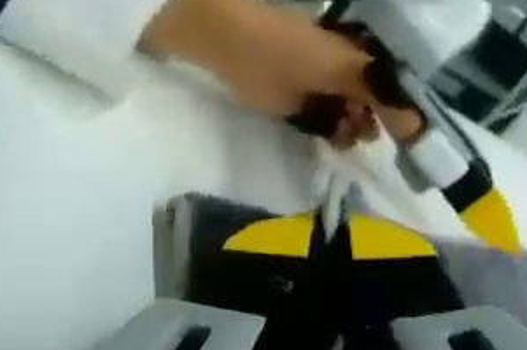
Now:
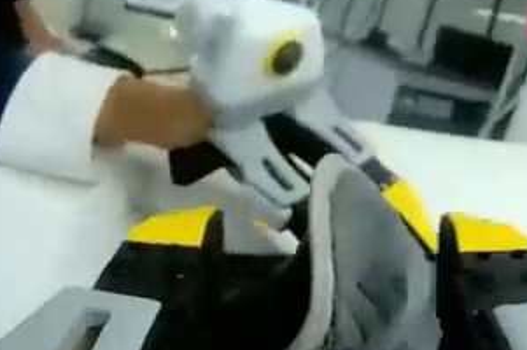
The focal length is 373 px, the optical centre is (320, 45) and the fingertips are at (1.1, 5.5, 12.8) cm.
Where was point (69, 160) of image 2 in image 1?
[96, 59]
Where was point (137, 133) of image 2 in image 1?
[198, 52]
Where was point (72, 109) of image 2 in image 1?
out of view
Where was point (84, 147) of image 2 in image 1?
[122, 49]
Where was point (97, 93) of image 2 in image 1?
out of view
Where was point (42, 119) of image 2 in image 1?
out of view
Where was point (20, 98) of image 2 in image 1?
out of view
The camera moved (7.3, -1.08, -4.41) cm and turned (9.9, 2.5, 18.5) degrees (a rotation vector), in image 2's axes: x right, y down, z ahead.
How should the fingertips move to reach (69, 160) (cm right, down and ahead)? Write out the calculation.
Match in image 1: (96, 59)
Lens distortion: too large to triangulate
Depth by eye ≈ 21.4 cm
Right of the camera ≈ -18.2 cm
Down from the camera ≈ 8.3 cm
From the fingertips = (right, down, depth) − fingertips = (-18.2, 8.3, 21.4) − (1.1, 5.5, 12.8) = (-19.3, 2.8, 8.6) cm
Would the fingertips close on that exact spot? no
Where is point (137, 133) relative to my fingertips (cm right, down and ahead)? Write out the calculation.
Match in image 1: (198, 52)
Lens distortion: too large to triangulate
Depth by eye ≈ 26.0 cm
Right of the camera ≈ -14.3 cm
Down from the camera ≈ 6.9 cm
From the fingertips = (right, down, depth) − fingertips = (-14.3, 6.9, 26.0) − (1.1, 5.5, 12.8) = (-15.4, 1.4, 13.2) cm
Would the fingertips close on that exact spot? no
